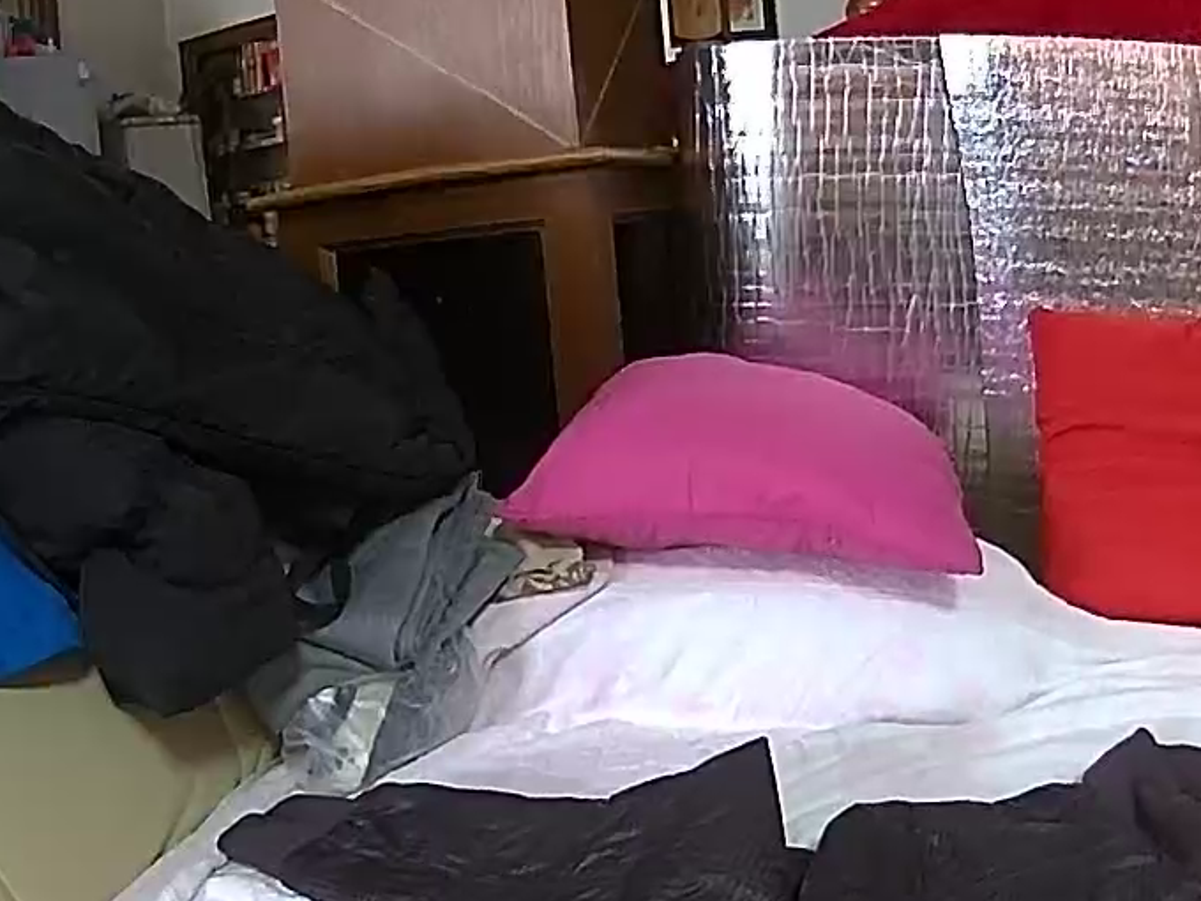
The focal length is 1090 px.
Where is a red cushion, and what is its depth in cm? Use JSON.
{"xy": [1200, 444], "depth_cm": 98.3}
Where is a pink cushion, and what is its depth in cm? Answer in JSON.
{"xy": [689, 444], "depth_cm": 89.4}
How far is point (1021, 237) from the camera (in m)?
1.10
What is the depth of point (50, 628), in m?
0.66
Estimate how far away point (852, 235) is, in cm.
117.5
